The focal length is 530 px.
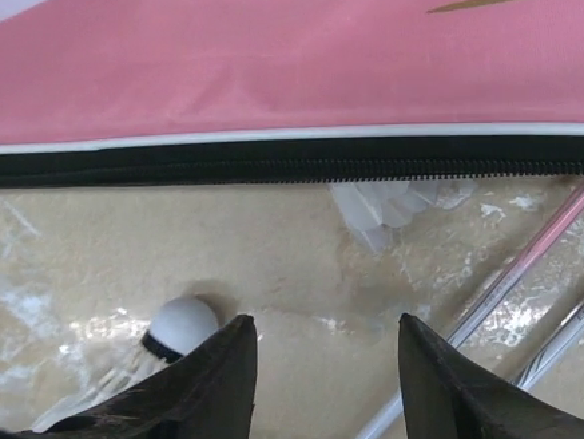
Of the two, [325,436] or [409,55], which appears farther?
[325,436]

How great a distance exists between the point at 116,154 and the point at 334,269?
3.61 inches

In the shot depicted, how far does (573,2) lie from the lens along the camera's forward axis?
13.0cm

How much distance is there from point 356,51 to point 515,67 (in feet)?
0.133

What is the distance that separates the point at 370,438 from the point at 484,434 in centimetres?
14.1

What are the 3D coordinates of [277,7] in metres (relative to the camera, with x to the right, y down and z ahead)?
(-0.004, -0.058, 0.151)

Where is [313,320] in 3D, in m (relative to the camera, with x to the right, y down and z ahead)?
(0.009, 0.041, 0.211)

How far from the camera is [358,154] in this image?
0.138 metres

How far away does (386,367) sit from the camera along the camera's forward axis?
20.8cm

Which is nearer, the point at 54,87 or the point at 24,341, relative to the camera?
the point at 54,87

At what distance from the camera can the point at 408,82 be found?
0.135 meters

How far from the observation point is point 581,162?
12.4cm

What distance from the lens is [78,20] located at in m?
0.173

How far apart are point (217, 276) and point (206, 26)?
9.9 centimetres

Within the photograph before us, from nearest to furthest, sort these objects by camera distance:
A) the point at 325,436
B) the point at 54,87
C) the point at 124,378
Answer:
1. the point at 54,87
2. the point at 124,378
3. the point at 325,436

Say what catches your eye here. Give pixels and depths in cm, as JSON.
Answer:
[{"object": "white shuttlecock", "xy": [181, 327], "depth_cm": 19.8}]

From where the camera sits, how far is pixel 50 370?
0.236m

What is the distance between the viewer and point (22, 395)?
0.240 metres
